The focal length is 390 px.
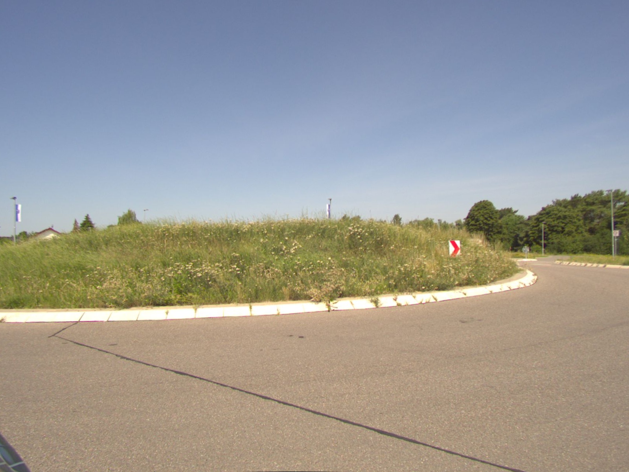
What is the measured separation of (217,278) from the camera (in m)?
8.11

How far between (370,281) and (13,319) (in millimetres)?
7010

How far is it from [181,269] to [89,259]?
2.98 m

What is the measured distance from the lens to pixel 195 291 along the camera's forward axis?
811cm

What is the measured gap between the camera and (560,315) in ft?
23.9

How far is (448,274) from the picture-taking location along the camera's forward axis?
968 cm

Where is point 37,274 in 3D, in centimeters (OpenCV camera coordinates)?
(-681, 91, 932)

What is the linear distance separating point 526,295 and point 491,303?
1.70 m

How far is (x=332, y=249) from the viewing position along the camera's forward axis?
36.3ft

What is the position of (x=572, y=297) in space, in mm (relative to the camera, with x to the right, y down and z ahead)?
(5714, 1338, 9009)

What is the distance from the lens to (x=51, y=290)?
818 cm

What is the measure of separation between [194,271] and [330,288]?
3.19 metres

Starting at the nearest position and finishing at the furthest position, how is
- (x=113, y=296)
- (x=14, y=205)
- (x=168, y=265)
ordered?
1. (x=113, y=296)
2. (x=168, y=265)
3. (x=14, y=205)

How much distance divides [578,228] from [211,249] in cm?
9090

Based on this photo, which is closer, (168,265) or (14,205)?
(168,265)

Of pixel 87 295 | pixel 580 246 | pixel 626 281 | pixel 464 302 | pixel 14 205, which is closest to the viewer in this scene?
pixel 87 295

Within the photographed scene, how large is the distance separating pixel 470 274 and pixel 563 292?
7.79ft

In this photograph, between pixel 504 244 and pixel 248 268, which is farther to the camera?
pixel 504 244

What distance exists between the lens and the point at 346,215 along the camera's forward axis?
47.0 feet

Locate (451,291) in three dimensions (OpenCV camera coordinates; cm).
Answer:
(313, 125, 919)

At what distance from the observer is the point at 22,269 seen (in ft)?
31.5

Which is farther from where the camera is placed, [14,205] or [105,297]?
[14,205]

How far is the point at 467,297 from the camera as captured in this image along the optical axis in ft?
29.3
